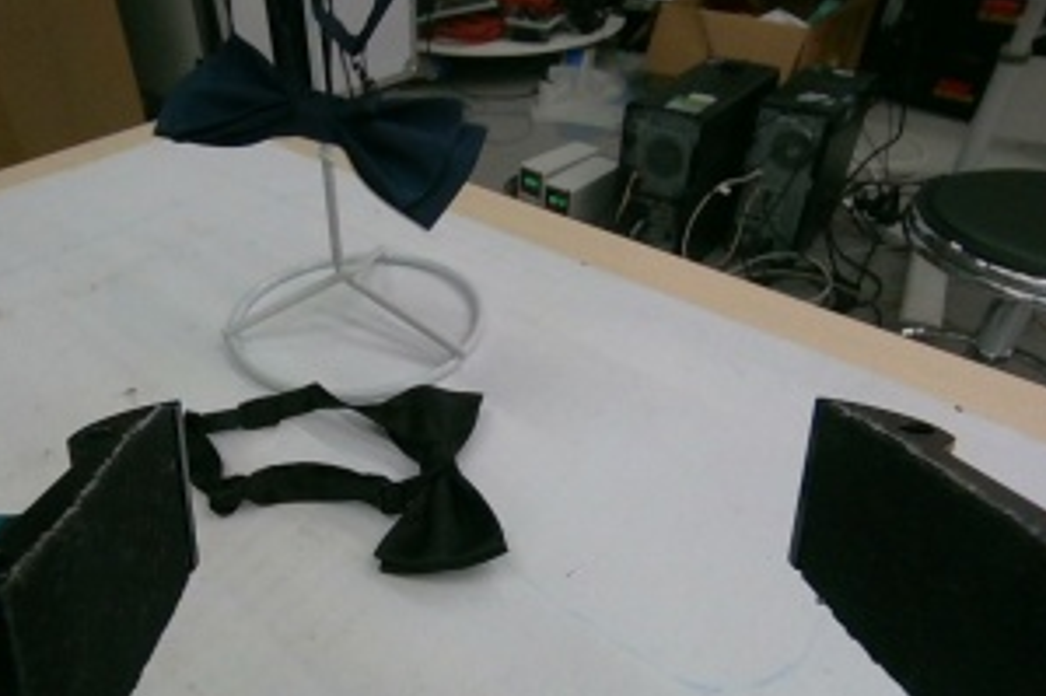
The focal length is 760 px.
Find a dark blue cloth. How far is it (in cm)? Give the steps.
Position in the image: (411, 141)
Endpoints: (189, 76), (470, 173)
Size in the image = √((470 − 189)² + (173 − 76)²) = 297 px
Actual size ≈ 11.3 cm
Depth = focal length × actual size / size in the image = 760 × 11.3 / 297 = 28.9 cm
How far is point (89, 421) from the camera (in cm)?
35.6
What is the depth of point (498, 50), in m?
2.608
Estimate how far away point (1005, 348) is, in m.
1.036
